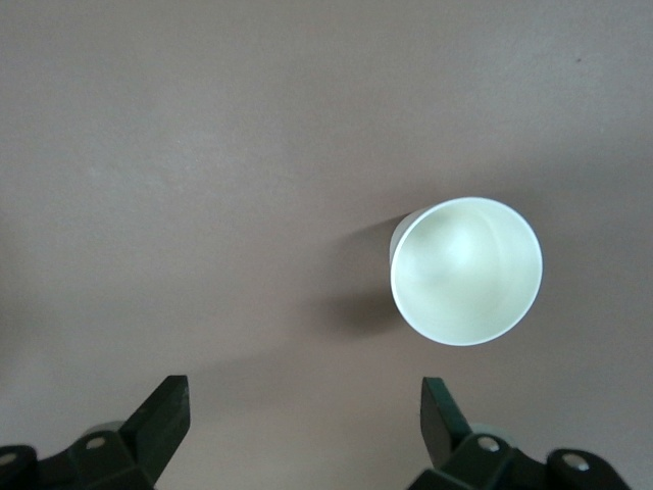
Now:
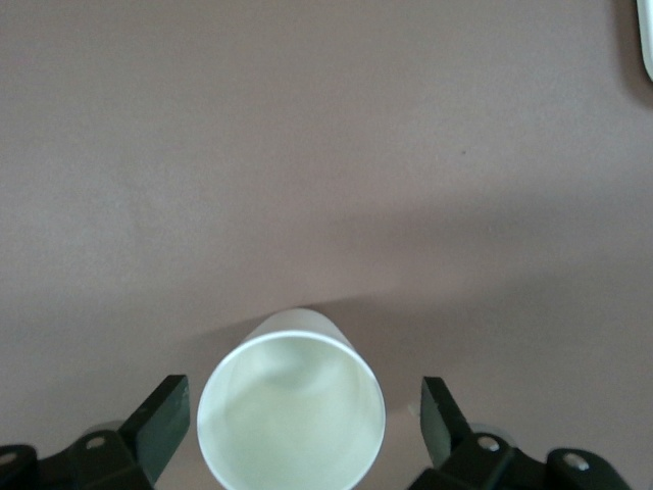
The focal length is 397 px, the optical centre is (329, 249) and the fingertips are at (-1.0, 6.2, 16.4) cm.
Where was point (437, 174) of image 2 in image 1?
[550, 81]
